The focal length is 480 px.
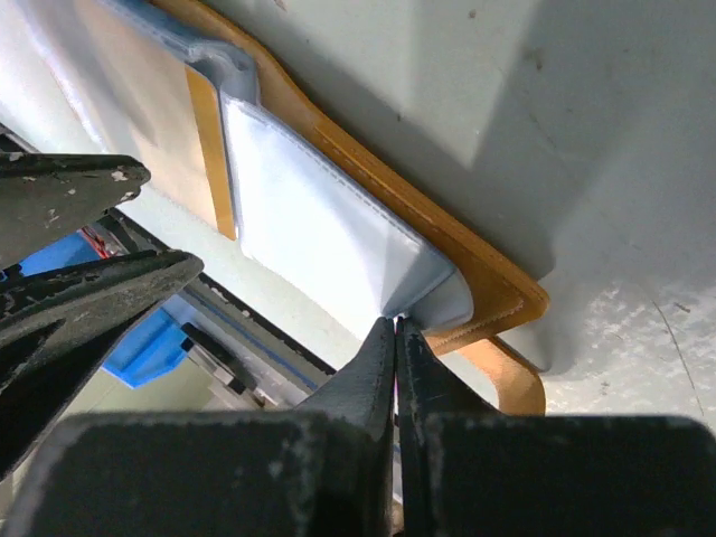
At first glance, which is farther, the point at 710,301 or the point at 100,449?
the point at 710,301

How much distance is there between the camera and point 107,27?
0.358ft

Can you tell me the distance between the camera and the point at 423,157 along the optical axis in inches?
3.54

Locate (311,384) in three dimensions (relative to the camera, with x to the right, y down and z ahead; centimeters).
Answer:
(-3.5, 8.9, 37.2)

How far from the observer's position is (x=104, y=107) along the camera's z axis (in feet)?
0.487

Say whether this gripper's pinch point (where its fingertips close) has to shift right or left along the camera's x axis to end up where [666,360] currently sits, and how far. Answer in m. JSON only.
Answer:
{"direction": "right", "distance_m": 0.047}

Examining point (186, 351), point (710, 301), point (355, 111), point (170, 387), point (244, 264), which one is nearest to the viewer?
point (710, 301)

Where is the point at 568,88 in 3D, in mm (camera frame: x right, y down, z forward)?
(27, -23, 60)

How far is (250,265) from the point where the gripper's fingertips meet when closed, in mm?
111

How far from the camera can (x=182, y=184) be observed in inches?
6.24

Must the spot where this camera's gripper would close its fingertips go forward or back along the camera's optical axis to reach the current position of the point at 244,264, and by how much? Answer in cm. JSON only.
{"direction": "forward", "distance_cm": 9.3}

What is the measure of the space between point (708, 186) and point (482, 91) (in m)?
0.033

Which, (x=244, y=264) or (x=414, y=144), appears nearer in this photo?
(x=414, y=144)

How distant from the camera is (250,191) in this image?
13.1cm

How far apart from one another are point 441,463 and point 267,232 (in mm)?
120

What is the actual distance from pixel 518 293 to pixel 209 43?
7.8 centimetres

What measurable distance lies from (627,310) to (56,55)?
15.9cm

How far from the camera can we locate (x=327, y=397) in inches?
3.41

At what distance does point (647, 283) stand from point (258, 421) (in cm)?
6.9

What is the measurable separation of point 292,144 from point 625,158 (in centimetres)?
6.2

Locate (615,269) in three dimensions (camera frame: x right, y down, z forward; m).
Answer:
(0.044, 0.000, 0.078)

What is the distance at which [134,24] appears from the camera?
100 millimetres

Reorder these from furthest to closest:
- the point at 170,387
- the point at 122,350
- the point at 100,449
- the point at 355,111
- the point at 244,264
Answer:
the point at 170,387 → the point at 122,350 → the point at 244,264 → the point at 355,111 → the point at 100,449

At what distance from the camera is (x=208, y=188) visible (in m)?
0.148

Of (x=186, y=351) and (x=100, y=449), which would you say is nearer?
(x=100, y=449)

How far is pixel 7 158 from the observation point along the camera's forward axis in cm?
12.6

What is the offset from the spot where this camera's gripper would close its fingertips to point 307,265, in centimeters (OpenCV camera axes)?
(-2.8, -1.9, 0.0)
